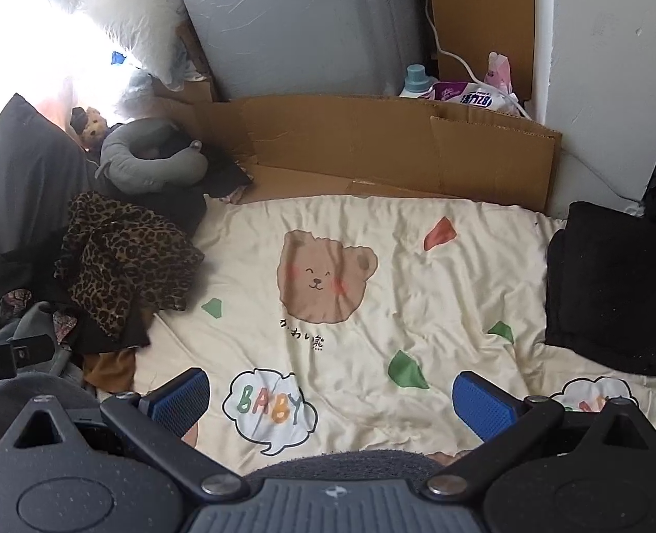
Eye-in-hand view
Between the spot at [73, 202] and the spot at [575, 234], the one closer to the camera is the spot at [575, 234].
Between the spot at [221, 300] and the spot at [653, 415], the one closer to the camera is the spot at [653, 415].
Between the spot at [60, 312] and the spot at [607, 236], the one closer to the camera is the spot at [607, 236].
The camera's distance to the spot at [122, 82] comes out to 0.839 m.
